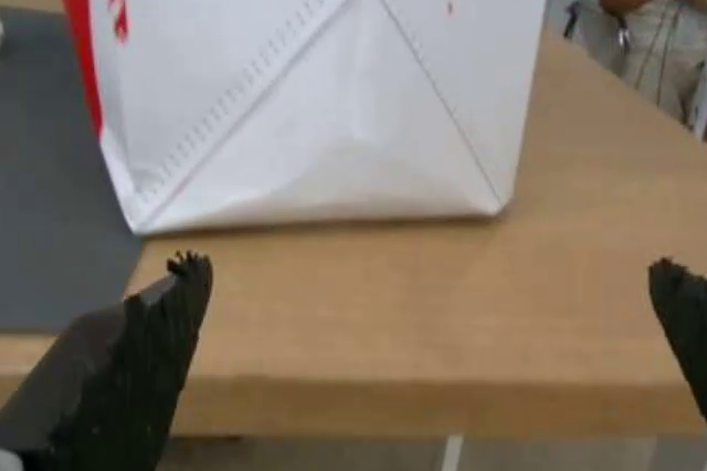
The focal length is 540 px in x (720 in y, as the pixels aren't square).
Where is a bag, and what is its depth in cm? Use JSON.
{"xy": [301, 44], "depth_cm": 23.9}
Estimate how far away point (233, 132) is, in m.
0.245
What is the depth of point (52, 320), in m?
0.205
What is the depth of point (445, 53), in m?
0.257
